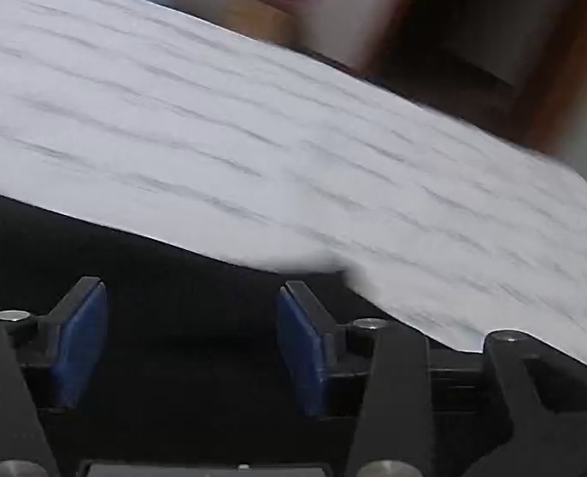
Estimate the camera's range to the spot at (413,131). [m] 0.753 m
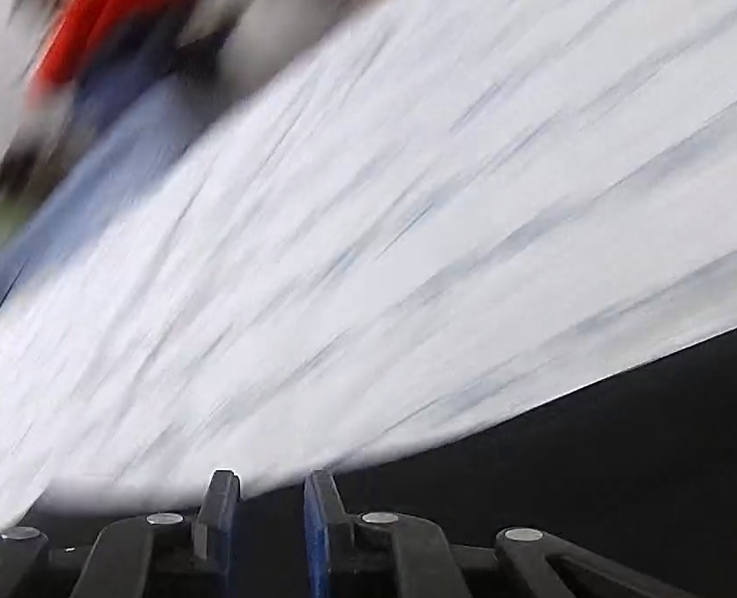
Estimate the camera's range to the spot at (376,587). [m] 0.087 m
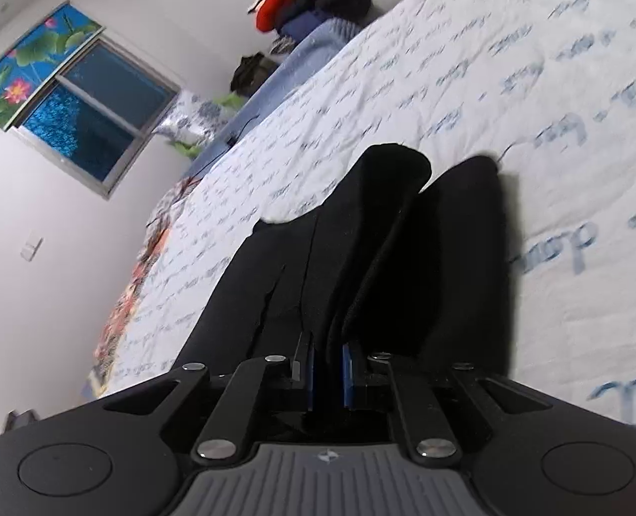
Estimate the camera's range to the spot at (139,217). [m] 2.446 m
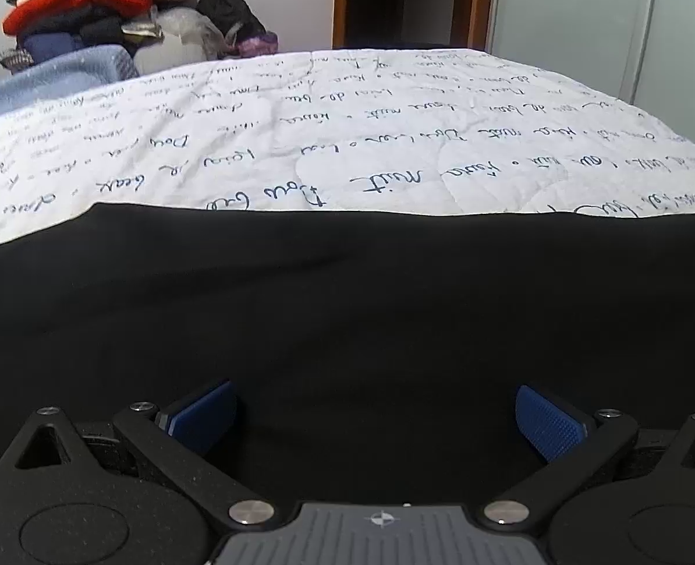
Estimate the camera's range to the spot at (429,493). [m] 0.113 m
